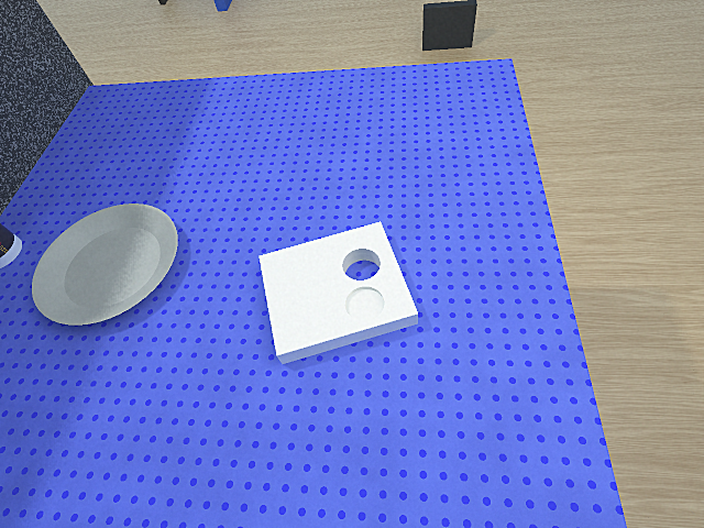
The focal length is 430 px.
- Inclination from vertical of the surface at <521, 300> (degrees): 90 deg
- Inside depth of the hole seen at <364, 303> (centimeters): 0.6cm
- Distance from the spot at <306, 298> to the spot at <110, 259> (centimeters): 29.6cm
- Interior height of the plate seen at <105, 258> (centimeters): 1.6cm
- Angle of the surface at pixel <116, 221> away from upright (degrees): 63 deg
